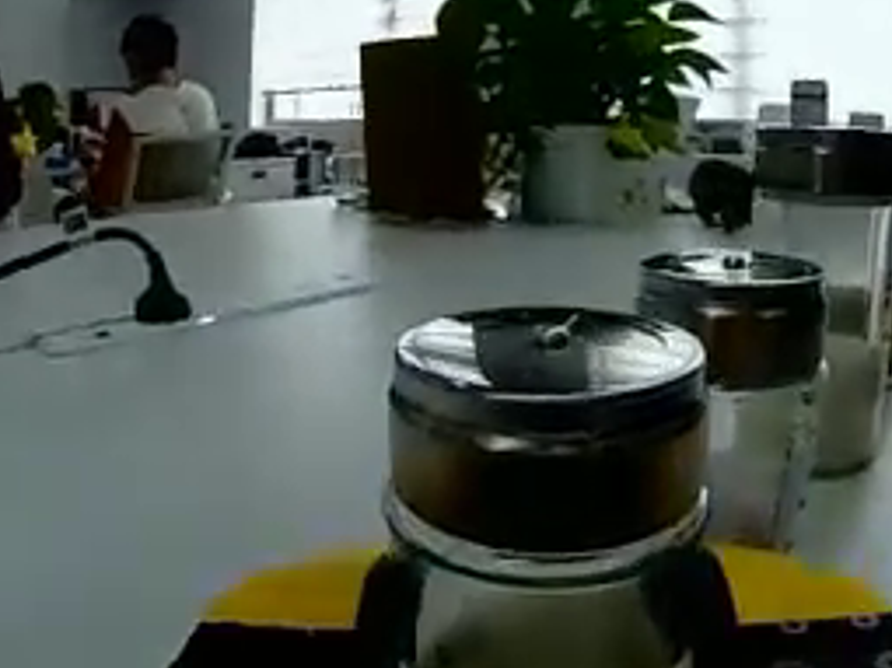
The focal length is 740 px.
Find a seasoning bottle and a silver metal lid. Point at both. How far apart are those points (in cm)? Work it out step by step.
Seasoning bottle: at (827, 180), depth ≈ 22.3 cm
Silver metal lid: at (547, 424), depth ≈ 8.1 cm
Difference in the image plane ≈ 9.6 cm
Depth difference = 22.3 − 8.1 = 14.2 cm
Straight-line distance = √(difference in the image plane² + depth difference²) = √(9.6² + 14.2²) = 17.1 cm
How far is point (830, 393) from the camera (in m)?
0.231
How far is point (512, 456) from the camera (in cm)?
8.0
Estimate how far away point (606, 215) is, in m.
0.949
